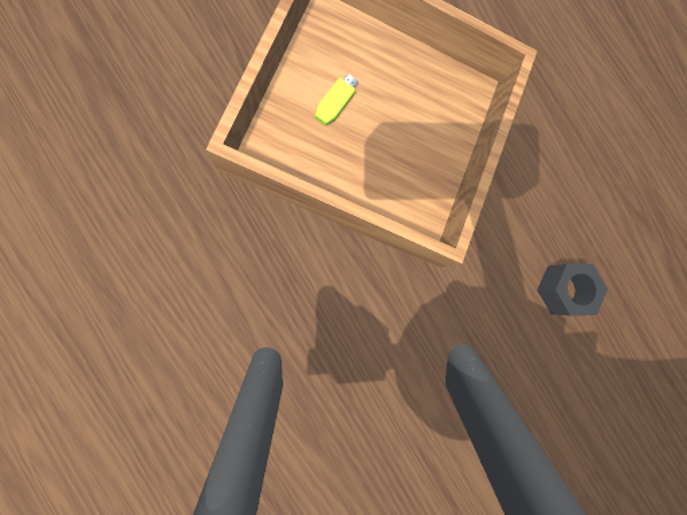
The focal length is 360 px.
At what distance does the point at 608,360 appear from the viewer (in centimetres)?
24.0

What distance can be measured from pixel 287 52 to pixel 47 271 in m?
0.19

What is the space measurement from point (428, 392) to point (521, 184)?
0.15 meters

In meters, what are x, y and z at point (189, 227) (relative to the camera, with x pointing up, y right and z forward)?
(0.017, -0.088, 0.206)

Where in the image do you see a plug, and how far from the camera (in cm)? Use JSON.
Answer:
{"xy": [336, 99], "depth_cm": 21.6}

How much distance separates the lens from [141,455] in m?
0.19

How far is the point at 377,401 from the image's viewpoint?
21.3cm

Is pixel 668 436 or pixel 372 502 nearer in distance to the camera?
pixel 372 502

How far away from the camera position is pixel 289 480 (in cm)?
20.1

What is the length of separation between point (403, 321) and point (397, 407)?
5.1 cm

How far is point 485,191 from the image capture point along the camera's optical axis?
8.01 inches

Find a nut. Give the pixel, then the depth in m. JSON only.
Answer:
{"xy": [583, 290], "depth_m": 0.235}

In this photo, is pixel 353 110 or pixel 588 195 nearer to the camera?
pixel 353 110

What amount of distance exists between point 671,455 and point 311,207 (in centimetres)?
29.1

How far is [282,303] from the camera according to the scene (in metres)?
0.21

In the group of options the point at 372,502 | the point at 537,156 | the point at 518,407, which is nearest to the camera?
the point at 372,502

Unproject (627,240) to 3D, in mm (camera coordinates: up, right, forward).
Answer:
(12, 200, 252)

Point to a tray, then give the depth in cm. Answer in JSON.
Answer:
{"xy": [392, 124], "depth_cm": 22.9}

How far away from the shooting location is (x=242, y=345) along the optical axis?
8.03 inches

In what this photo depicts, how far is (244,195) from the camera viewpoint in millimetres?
213
